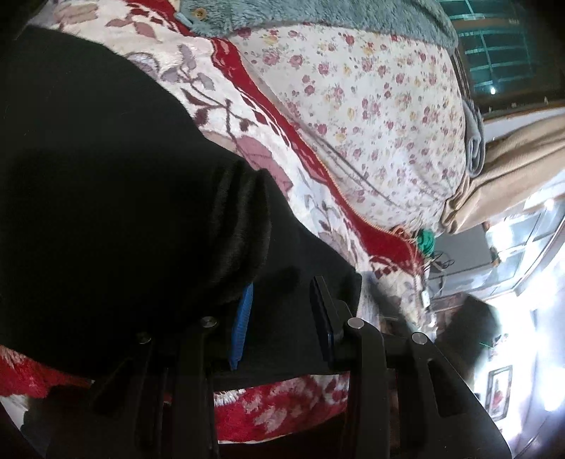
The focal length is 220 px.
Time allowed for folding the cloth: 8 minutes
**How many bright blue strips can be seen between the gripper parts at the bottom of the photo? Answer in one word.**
One

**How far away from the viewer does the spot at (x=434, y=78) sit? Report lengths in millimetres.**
Approximately 369mm.

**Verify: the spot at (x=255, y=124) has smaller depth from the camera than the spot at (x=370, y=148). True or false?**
True.

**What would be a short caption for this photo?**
Dark clothing on a floral bed

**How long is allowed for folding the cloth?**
8 minutes

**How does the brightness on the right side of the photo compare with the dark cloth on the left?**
The right side is very bright and washed out, while the dark cloth shows little detail.

